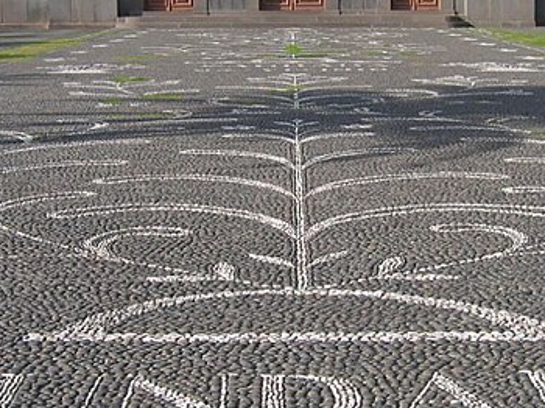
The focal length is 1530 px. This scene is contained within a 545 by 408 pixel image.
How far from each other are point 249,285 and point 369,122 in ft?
21.8

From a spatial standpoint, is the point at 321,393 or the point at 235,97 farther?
the point at 235,97

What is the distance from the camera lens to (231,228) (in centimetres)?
777

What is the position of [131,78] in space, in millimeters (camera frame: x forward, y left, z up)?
(18514, 1702, 1515)

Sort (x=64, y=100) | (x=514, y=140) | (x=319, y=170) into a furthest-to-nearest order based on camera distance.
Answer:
1. (x=64, y=100)
2. (x=514, y=140)
3. (x=319, y=170)

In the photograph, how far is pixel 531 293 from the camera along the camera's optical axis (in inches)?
245

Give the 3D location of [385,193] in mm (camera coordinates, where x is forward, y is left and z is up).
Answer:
(8828, -652, 58)

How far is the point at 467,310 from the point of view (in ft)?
19.4

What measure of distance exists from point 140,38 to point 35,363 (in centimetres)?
2789

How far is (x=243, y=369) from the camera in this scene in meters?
5.08

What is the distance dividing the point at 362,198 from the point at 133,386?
13.0ft

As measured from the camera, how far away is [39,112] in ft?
45.6

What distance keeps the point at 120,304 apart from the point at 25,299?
0.40 meters

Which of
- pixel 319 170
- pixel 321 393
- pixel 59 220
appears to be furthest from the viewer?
pixel 319 170

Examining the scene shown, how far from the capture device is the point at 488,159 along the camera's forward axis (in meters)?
10.4

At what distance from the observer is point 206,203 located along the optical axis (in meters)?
8.54

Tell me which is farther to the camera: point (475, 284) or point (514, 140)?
point (514, 140)

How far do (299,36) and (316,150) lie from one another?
22.5 metres

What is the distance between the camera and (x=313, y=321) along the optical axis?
577cm

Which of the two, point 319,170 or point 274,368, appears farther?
point 319,170

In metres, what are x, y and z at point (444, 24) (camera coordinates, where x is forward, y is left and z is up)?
(39.57, -4.46, 4.66)

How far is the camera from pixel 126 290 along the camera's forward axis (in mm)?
6339

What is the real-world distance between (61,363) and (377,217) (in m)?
3.15
